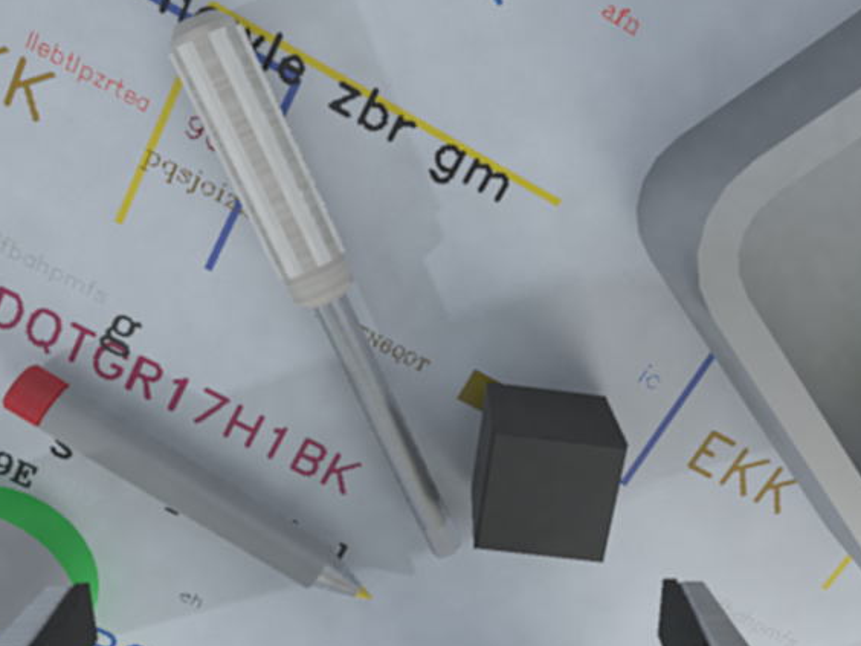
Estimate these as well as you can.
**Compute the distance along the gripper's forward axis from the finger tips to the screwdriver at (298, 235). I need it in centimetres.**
8.9 centimetres

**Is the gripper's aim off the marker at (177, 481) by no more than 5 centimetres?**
No

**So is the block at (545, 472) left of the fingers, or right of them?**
Right

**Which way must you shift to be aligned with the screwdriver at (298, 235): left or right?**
Left

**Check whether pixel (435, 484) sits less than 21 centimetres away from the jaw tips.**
Yes

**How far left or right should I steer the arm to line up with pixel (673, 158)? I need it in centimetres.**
Right 6.7 centimetres

